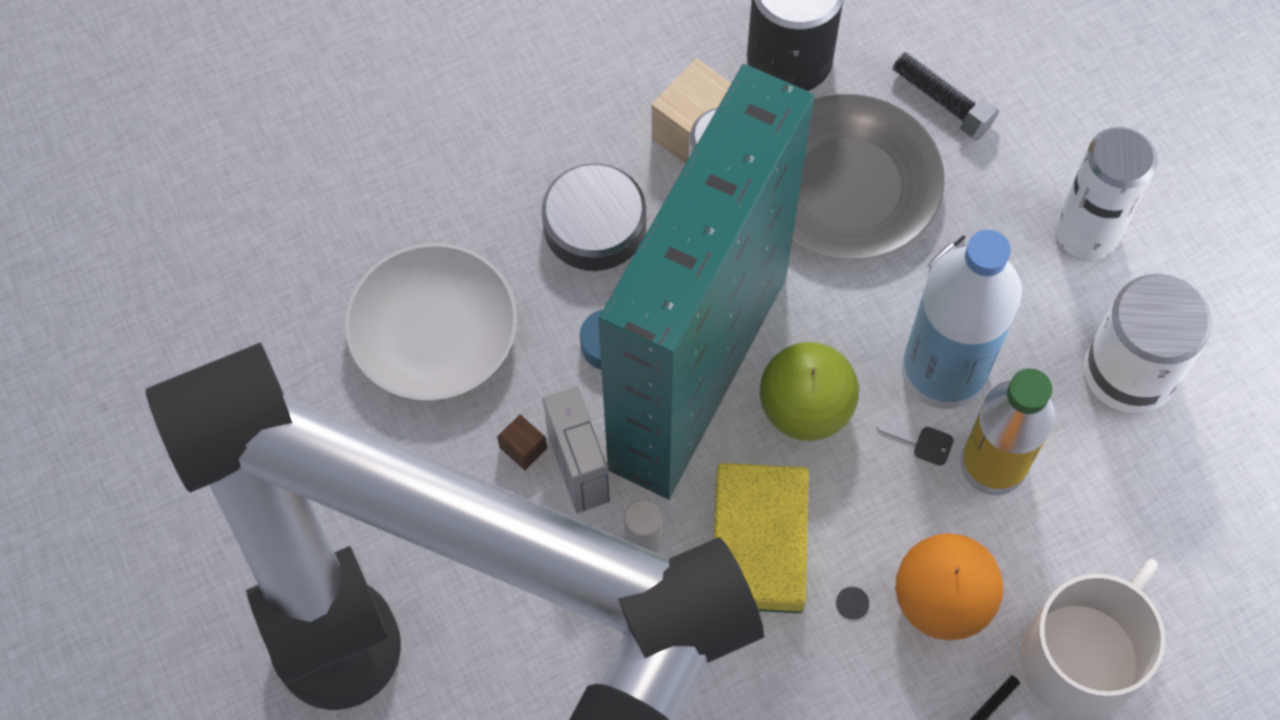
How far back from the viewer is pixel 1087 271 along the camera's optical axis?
1.561 metres

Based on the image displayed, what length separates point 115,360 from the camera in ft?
5.036

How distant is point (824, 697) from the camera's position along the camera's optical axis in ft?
4.681

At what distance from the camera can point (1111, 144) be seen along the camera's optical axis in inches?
57.25

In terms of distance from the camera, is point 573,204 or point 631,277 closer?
point 631,277

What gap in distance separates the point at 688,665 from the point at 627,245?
1.447 ft

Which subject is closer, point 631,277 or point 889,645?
point 631,277

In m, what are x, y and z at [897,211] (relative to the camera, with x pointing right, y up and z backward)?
(0.212, 0.122, -1.576)

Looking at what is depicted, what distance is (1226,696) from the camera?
1.425 meters

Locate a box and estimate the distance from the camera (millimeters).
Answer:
[576, 449], 1413 millimeters

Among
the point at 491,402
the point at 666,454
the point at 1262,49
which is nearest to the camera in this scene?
the point at 666,454

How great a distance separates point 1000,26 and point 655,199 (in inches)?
13.44

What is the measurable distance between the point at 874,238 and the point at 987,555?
295 mm

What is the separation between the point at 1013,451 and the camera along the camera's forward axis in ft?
4.582

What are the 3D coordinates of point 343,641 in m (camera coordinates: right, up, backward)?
(-0.205, -0.195, -1.327)

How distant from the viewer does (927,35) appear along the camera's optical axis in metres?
1.649

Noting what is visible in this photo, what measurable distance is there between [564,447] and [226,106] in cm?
45.8

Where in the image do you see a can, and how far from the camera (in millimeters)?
(1147, 343), 1417 millimeters

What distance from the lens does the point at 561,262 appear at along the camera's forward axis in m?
1.567
